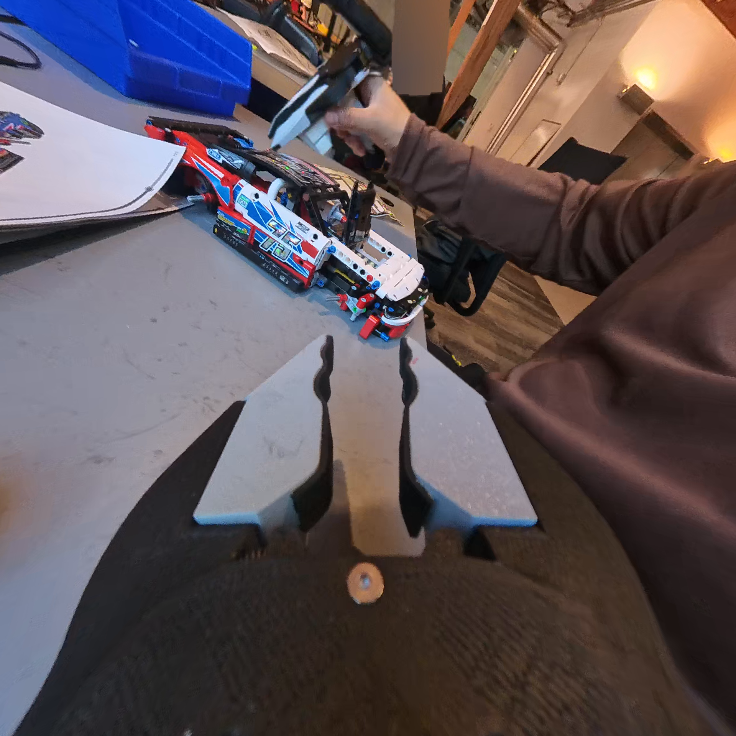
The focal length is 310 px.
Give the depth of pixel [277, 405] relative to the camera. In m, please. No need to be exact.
approximately 0.09 m

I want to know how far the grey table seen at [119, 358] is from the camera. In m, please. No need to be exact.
approximately 0.17 m

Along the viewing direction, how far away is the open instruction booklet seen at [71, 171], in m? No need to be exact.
approximately 0.24 m

